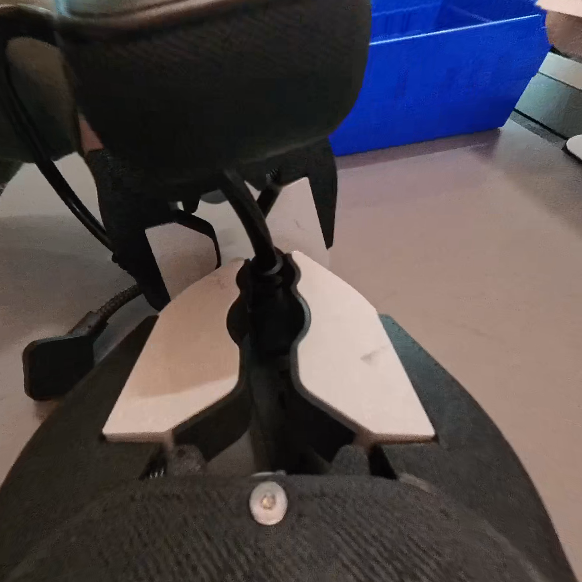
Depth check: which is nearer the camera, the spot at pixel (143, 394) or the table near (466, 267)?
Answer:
The spot at pixel (143, 394).
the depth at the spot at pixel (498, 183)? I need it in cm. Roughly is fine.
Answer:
About 30 centimeters.
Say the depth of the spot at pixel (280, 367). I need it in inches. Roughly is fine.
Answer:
About 7 inches.
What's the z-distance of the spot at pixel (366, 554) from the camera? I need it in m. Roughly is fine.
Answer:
About 0.05 meters.
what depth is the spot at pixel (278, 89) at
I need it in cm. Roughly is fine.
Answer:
About 4 centimeters.
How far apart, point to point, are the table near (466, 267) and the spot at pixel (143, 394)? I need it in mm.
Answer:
About 239 millimeters.
